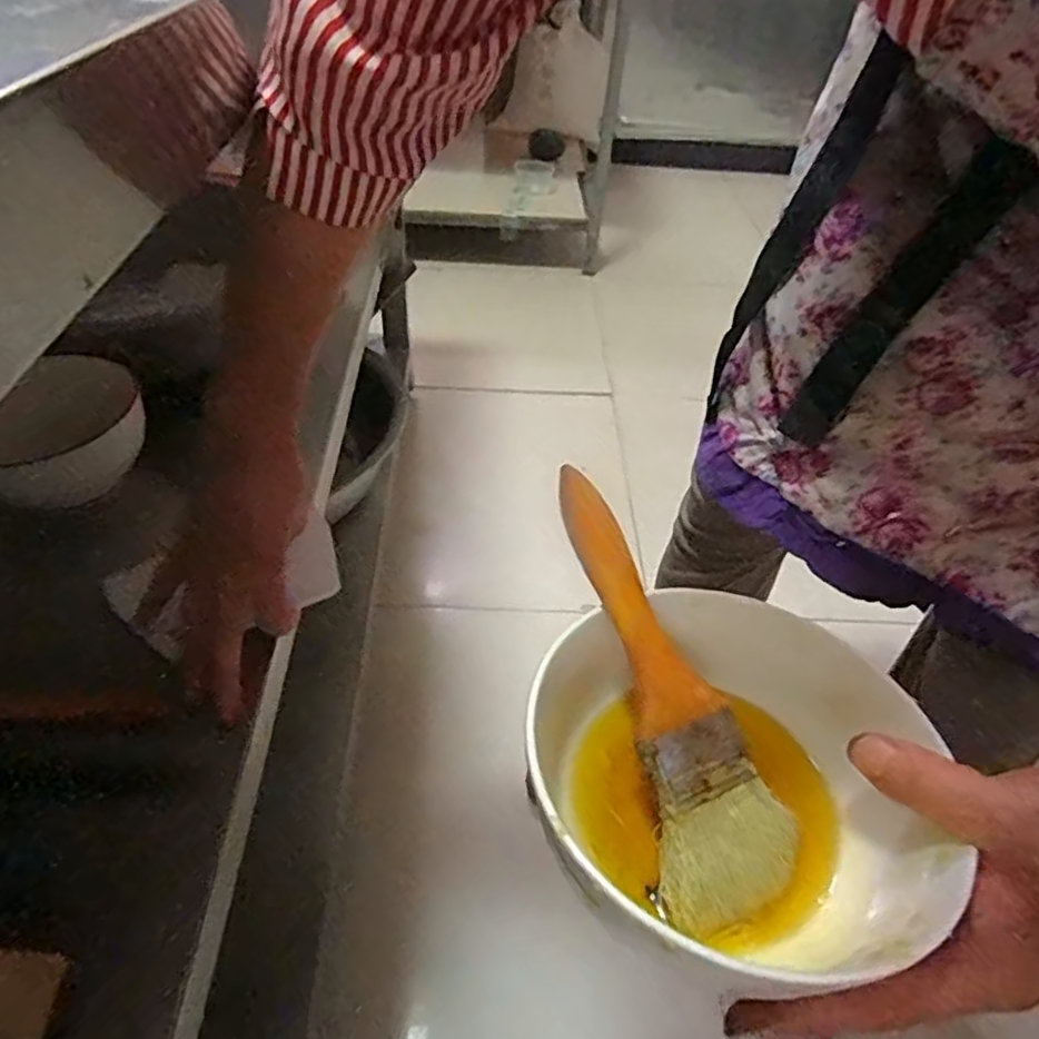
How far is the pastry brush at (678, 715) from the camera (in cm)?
26.7
